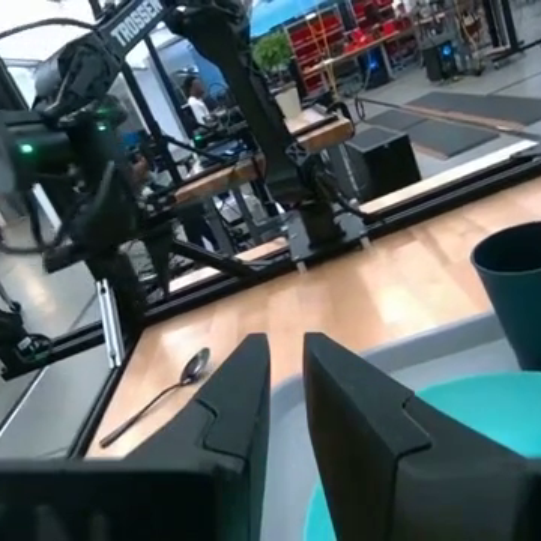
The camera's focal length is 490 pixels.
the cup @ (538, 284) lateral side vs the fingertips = right
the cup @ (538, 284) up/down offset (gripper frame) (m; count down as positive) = 0.073
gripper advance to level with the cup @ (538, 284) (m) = 0.214
